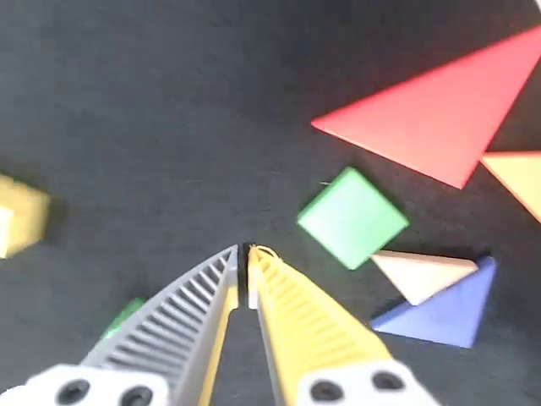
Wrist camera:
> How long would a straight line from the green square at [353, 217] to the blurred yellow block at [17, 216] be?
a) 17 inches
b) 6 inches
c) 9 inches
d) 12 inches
b) 6 inches
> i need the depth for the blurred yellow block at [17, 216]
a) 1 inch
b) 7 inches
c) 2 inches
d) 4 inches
b) 7 inches
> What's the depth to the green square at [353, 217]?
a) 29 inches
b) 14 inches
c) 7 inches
c) 7 inches
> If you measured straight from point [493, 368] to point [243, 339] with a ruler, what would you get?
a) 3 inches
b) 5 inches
b) 5 inches
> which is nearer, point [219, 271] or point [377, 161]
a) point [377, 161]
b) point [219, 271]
b) point [219, 271]
